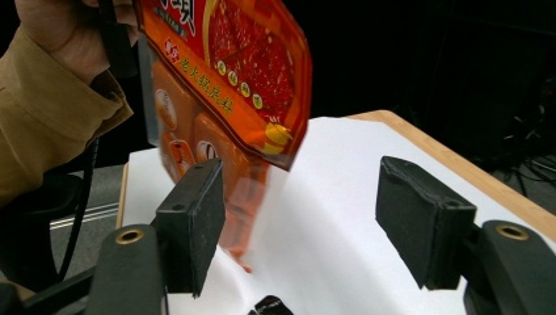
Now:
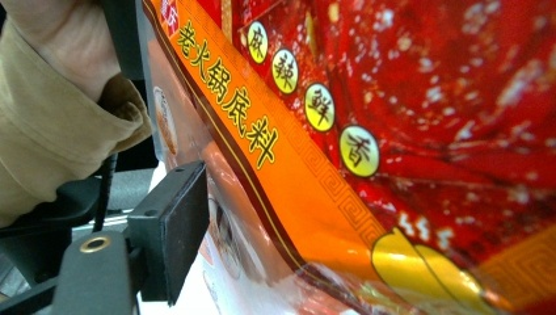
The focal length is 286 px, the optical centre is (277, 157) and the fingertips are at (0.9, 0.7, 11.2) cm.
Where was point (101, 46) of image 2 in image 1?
[96, 54]
